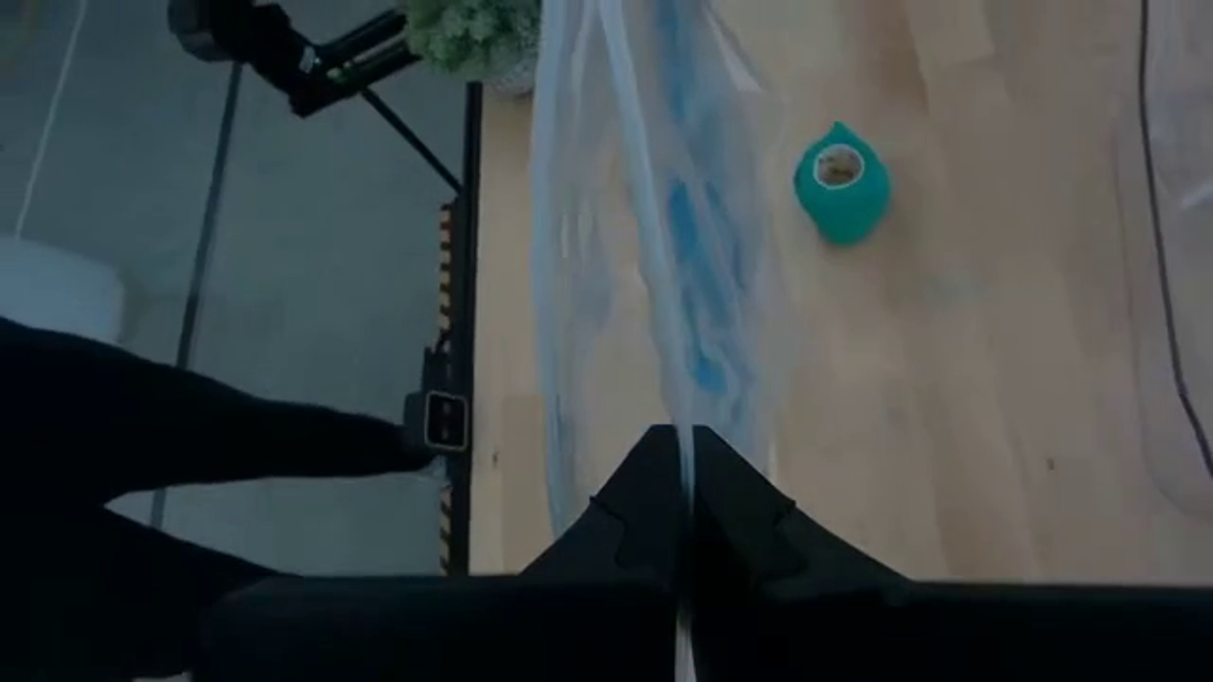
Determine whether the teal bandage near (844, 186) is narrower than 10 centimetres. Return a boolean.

True

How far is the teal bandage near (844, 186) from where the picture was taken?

363 millimetres.

